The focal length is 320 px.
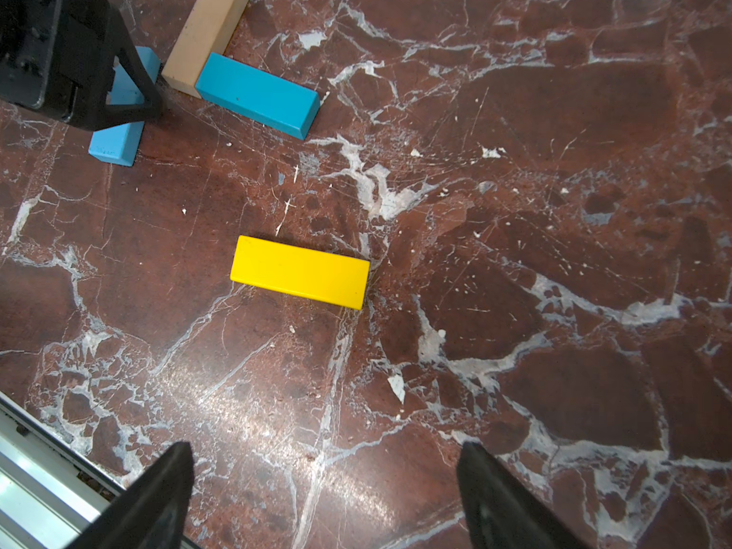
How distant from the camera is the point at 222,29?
231mm

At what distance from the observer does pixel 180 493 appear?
0.082 meters

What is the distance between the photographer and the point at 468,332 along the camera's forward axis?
0.219 m

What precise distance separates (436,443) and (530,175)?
17.6 centimetres

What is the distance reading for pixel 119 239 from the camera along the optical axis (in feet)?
0.738

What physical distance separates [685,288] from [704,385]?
53 mm

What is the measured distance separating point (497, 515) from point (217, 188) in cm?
23.6

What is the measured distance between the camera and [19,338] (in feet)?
0.709

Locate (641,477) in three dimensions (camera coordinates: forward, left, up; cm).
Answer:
(21.0, -15.9, -11.0)

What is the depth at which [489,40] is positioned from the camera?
24.3 cm

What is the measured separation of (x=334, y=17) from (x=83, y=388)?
1.067 ft

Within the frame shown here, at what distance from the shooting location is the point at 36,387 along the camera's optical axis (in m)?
0.212

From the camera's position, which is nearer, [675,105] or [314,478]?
[314,478]

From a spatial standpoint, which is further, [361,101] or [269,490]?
[361,101]

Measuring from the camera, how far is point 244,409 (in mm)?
212

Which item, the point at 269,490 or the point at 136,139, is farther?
the point at 136,139

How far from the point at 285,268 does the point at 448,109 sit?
157 millimetres

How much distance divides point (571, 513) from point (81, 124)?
355mm

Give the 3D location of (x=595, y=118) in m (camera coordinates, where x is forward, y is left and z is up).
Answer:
(0.236, -0.152, 0.098)

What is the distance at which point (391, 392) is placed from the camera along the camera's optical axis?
0.214 meters

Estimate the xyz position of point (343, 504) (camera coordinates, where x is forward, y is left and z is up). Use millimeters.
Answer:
(206, 15, -137)
